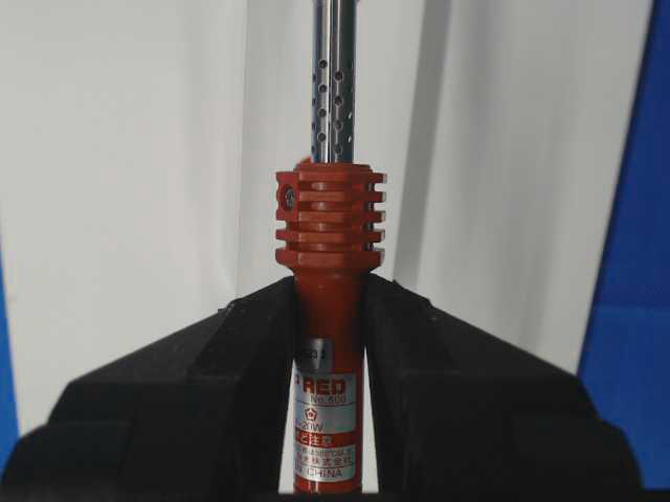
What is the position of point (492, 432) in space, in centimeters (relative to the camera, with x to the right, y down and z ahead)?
(1.8, 1.9, 7.4)

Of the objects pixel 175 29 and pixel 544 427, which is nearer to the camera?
pixel 544 427

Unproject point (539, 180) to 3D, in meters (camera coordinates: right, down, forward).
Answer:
(0.079, -0.030, 0.256)

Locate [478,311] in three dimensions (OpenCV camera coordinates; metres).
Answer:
(0.060, 0.020, 0.276)

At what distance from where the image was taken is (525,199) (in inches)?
10.18

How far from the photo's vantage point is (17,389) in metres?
0.27

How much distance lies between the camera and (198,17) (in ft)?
0.74

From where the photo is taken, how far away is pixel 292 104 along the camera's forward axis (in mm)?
237

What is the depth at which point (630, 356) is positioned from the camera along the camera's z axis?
0.29m

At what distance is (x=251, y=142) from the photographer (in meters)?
0.24

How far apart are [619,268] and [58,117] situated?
0.22 meters

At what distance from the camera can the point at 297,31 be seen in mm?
228

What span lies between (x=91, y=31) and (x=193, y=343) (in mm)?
165

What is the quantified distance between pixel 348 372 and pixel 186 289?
0.416ft

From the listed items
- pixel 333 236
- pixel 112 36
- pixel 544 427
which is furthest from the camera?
pixel 112 36

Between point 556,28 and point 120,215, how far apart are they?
168mm

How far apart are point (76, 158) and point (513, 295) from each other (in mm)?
174

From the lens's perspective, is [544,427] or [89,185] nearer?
[544,427]

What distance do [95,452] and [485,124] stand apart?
206mm

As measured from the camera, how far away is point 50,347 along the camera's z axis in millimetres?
268

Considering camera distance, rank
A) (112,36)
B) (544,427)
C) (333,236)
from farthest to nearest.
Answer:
1. (112,36)
2. (333,236)
3. (544,427)

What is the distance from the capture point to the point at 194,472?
0.223ft
